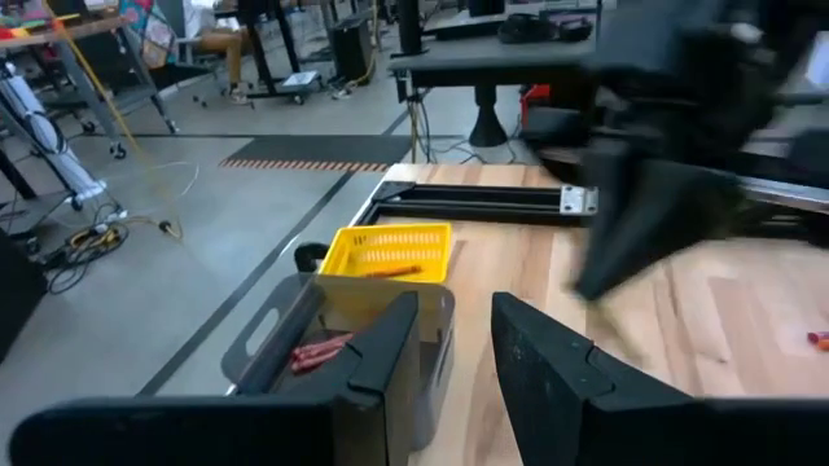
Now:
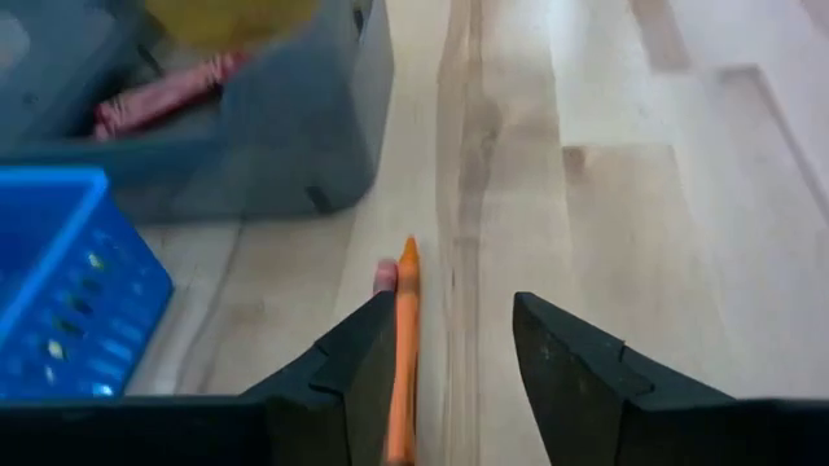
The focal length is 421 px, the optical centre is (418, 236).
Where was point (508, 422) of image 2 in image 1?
out of view
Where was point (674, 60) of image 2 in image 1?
hidden
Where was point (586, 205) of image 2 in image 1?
out of view
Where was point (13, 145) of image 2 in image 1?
[261, 375]
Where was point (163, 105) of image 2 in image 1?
[328, 357]
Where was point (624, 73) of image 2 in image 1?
hidden
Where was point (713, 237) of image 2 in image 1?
out of view
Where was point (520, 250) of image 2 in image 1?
out of view
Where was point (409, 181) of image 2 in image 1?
[451, 442]
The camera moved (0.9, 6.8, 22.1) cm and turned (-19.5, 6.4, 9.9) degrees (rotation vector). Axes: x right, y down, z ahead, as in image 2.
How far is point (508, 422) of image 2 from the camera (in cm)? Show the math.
Match in image 1: out of view, so can't triangulate
Estimated depth ≈ 12.8 cm
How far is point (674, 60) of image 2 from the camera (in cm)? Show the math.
Match in image 1: hidden, so can't triangulate
Estimated depth ≈ 19.8 cm
